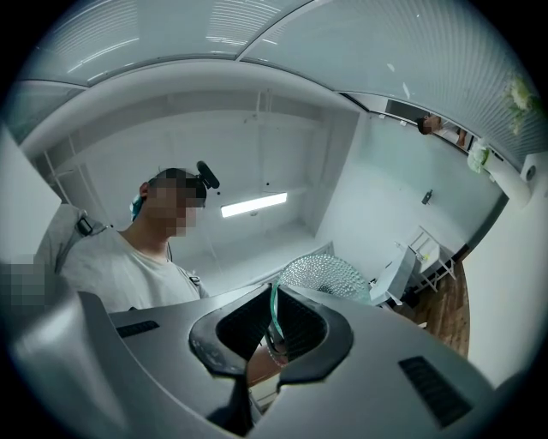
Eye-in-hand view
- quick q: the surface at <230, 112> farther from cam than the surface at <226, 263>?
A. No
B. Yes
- A
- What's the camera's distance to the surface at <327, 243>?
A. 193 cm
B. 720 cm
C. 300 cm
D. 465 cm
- C
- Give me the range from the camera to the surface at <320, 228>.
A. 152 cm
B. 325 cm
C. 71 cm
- B
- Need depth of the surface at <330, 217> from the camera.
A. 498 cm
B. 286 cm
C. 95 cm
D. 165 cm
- B
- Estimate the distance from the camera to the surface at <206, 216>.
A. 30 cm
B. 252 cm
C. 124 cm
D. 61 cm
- B
